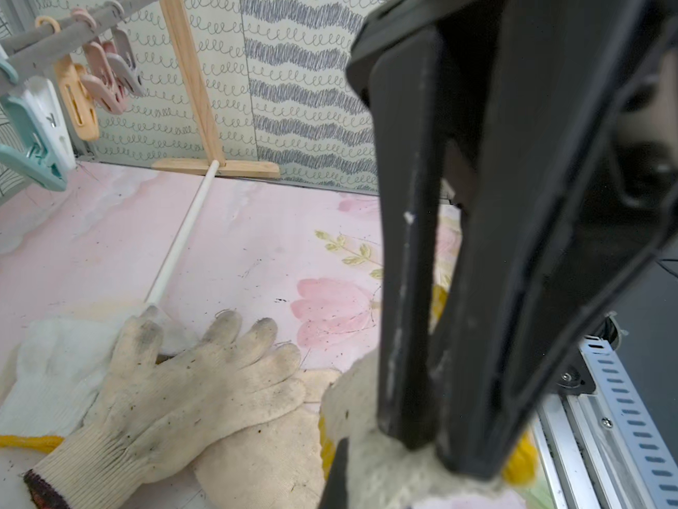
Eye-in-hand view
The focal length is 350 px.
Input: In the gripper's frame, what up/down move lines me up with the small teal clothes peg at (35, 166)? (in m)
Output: Up 0.040 m.
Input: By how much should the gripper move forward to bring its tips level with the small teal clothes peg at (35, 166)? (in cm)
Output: 15.0 cm.
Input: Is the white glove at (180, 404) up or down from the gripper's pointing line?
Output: Down.
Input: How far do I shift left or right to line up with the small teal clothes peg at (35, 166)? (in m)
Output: Left 0.198 m.
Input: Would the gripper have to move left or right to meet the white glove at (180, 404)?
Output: Left.
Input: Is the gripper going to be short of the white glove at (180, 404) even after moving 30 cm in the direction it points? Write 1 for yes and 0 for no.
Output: 0
